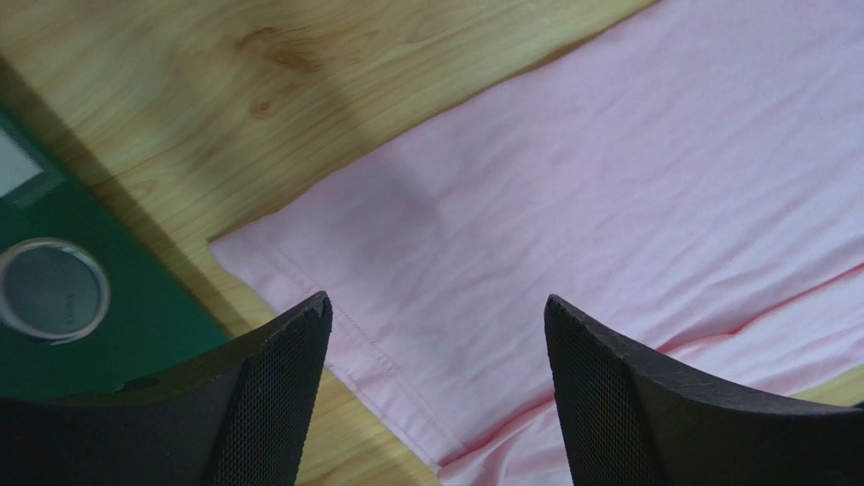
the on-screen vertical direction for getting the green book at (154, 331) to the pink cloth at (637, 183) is up
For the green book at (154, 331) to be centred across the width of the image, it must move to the right.
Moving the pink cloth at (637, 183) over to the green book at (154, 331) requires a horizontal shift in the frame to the left.
